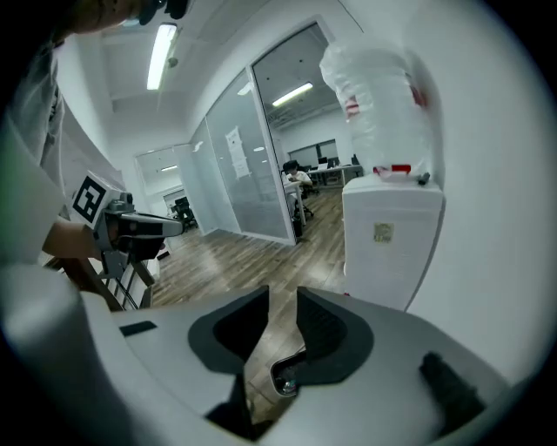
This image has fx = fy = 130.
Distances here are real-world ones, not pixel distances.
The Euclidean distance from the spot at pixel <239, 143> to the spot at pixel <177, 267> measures 228.6 centimetres.
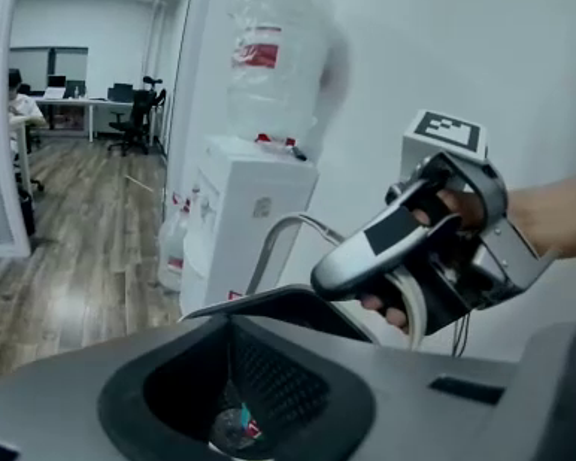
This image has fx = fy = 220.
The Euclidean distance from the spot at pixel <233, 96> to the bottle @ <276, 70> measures 13.8 centimetres.
